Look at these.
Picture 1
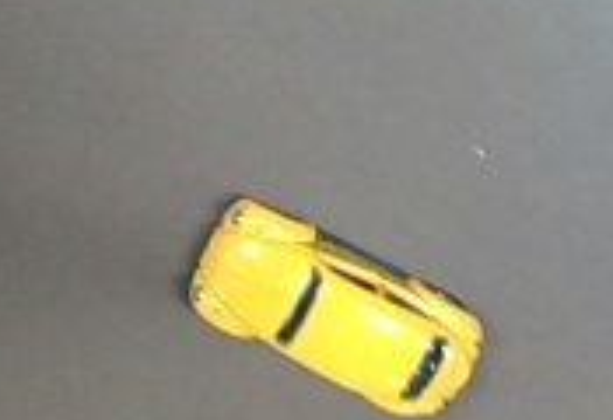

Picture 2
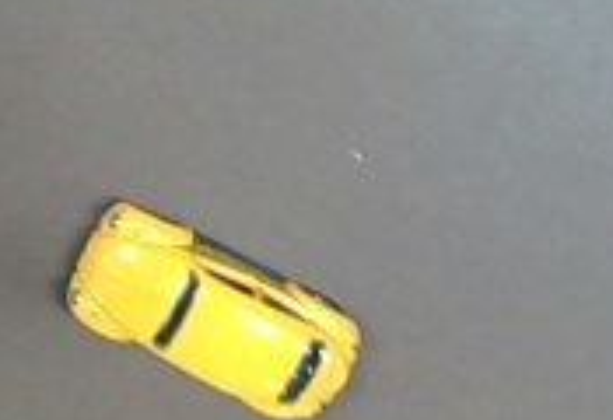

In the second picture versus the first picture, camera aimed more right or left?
right
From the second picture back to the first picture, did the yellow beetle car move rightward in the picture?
yes
